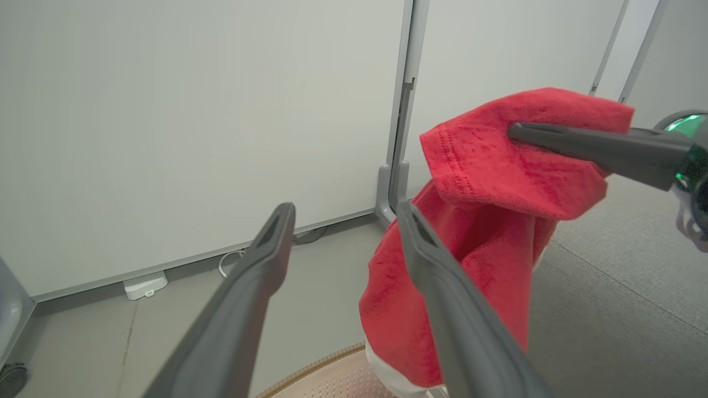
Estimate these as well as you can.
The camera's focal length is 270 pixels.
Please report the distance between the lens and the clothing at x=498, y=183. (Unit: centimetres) Around 14.8 centimetres.
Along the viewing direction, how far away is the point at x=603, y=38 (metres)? Around 1.086 metres.
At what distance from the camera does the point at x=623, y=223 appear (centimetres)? Around 38.9 centimetres.
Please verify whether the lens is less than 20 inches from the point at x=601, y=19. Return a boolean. False
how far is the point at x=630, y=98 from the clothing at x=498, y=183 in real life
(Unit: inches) Around 58.7 inches.
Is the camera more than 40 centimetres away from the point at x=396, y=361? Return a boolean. False
